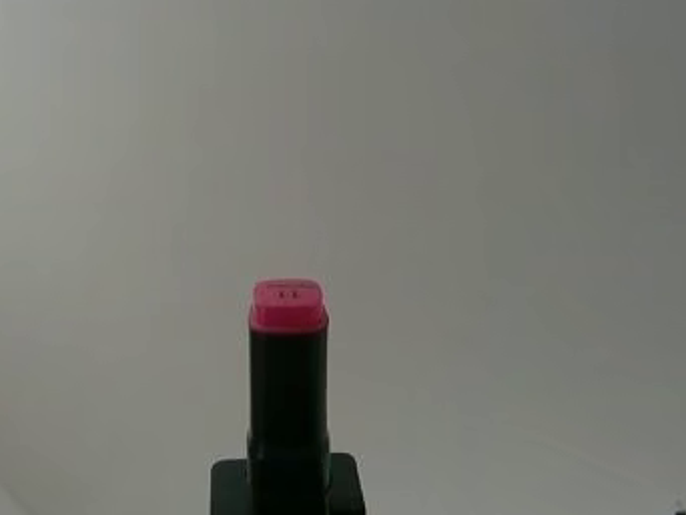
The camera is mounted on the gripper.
Operator: Quick check: how far is the point at x=15, y=51 from the point at x=13, y=133?
(A) 6.6 cm (B) 4.3 cm
Robot: A
Operator: What is the distance between the point at x=255, y=245 and the point at x=119, y=359, measured point to point?
(A) 14.5 cm (B) 10.3 cm (C) 20.4 cm (D) 7.3 cm
Robot: C
Operator: The point at x=410, y=85 is how far from the point at x=406, y=255?
(A) 9.8 cm (B) 31.5 cm (C) 56.4 cm (D) 17.6 cm
Robot: A
Operator: please estimate depth for the point at x=15, y=51
(A) 91.4 cm (B) 46.8 cm
Robot: B
Operator: What distance is the point at x=410, y=85 from the camera at?
(A) 116.5 cm (B) 65.4 cm (C) 207.5 cm (D) 36.7 cm
Robot: D
Operator: If you measured from the camera, would the point at x=119, y=359 or the point at x=255, y=245 be closer?
(A) the point at x=119, y=359 (B) the point at x=255, y=245
Robot: B
Operator: For this image, determine the depth of the point at x=13, y=133.
(A) 51.3 cm (B) 26.3 cm
Robot: A
